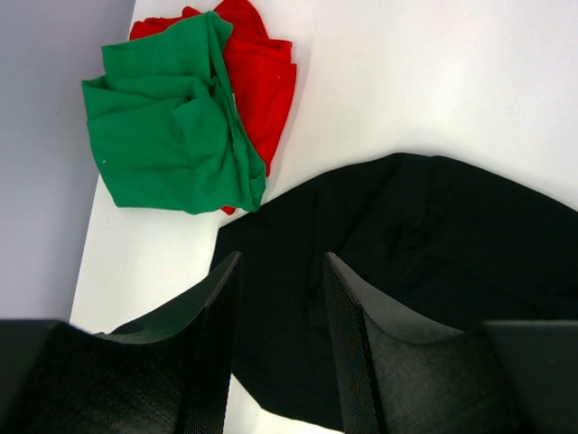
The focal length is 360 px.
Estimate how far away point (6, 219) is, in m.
0.434
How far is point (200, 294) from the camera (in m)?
0.100
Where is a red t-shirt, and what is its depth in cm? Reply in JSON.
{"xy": [262, 70], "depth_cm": 39.0}
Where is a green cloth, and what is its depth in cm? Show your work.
Position in the image: (172, 145)
Edges: (150, 37), (191, 212)
Apparent size = √((191 − 150)² + (212 − 37)²) = 180 px
Physical size ≈ 21.0 cm
Distance = focal length × physical size / apparent size = 360 × 21.0 / 180 = 42.0 cm
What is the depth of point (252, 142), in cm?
42.5
